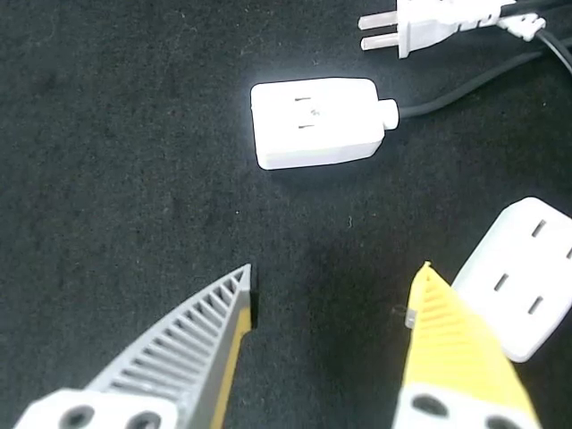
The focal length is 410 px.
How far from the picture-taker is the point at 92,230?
0.587 feet

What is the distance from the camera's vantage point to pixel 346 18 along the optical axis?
18.6 centimetres

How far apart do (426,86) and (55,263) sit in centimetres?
17.6

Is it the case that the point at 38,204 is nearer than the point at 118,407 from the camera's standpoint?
No

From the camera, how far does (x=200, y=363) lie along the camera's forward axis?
0.089 meters

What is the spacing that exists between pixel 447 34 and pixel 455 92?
0.024m

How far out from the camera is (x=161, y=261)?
6.71 inches

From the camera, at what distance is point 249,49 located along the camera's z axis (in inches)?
7.48

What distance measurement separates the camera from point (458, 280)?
146 millimetres

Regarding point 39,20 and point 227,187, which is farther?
point 39,20

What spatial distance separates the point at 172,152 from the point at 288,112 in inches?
2.35

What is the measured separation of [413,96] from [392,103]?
0.061ft

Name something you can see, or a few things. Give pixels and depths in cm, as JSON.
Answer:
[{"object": "white multi-slot socket block", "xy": [523, 277], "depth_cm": 13.0}, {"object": "white rectangular two-slot outlet block", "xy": [313, 122], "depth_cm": 15.3}]

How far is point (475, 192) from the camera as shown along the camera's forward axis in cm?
15.9

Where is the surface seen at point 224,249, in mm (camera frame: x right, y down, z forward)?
(-21, 17, 168)

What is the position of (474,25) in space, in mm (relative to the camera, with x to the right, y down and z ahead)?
(79, -73, 163)

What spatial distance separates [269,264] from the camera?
164 mm

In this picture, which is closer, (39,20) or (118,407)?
(118,407)
